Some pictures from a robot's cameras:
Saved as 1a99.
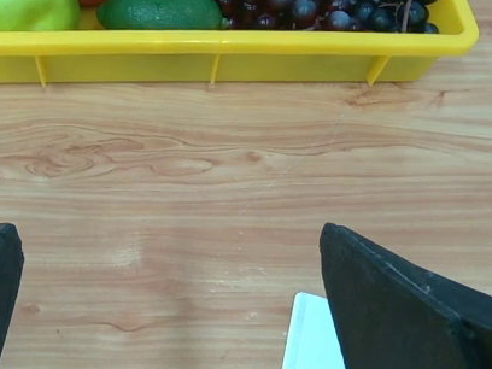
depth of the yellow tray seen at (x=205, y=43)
Around 0.339 m.

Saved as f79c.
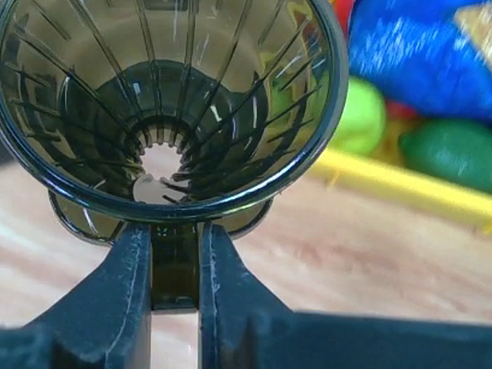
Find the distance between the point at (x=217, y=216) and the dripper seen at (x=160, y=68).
Around 0.079 m.

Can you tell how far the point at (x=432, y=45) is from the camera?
Around 0.388 m.

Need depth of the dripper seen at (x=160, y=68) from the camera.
Around 0.188 m.

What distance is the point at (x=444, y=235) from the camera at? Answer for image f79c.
Around 0.448 m.

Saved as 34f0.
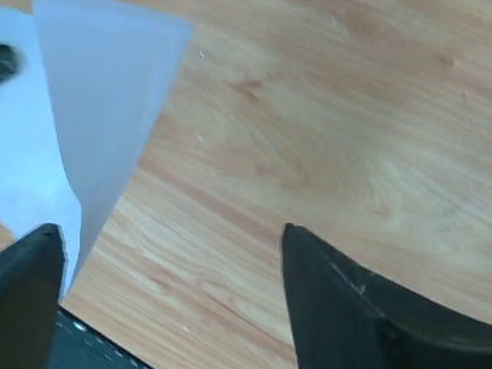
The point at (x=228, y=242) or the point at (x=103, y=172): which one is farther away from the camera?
The point at (x=228, y=242).

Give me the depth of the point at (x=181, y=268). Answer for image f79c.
Around 0.131 m.

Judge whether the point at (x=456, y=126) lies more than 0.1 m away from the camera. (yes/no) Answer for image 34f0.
Yes.

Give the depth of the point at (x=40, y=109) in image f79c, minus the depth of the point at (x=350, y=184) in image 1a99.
-0.235 m.

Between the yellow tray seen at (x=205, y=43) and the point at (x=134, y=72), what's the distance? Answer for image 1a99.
Around 0.065 m.

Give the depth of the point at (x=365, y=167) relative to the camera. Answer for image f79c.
Around 0.395 m.

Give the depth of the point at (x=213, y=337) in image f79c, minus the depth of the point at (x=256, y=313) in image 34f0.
-0.266 m.

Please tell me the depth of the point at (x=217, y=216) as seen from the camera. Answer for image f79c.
Around 0.133 m.

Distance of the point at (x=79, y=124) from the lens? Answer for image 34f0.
Around 0.160 m.

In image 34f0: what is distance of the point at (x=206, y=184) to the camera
Around 0.337 m.

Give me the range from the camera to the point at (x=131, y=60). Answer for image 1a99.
Around 0.356 m.

